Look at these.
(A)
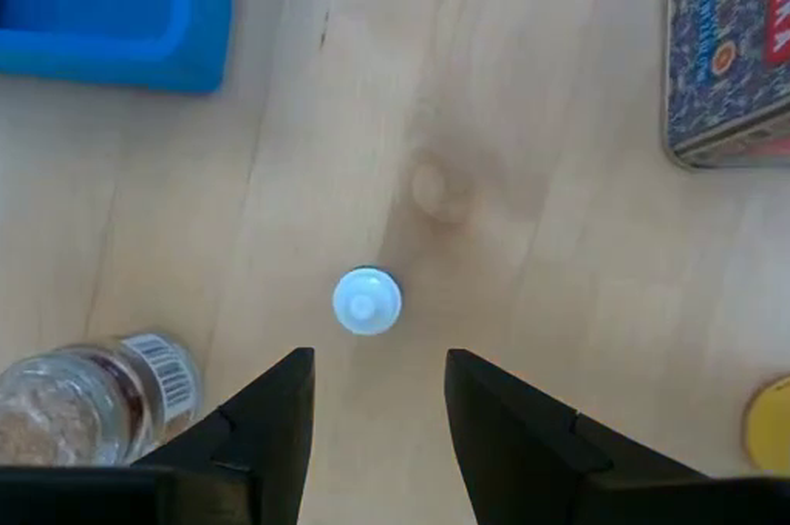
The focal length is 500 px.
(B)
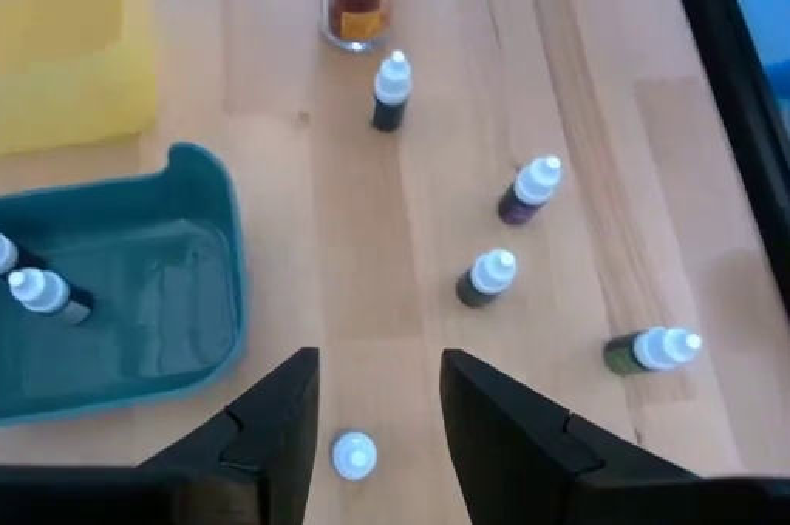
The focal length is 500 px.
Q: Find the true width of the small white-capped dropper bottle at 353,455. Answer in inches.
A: approx. 0.7 inches
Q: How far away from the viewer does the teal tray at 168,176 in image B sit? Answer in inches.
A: approx. 8.9 inches
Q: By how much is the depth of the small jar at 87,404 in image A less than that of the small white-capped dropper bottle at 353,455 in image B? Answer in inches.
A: 2.7 inches
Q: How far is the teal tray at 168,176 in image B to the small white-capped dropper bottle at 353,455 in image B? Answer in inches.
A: approx. 5.7 inches
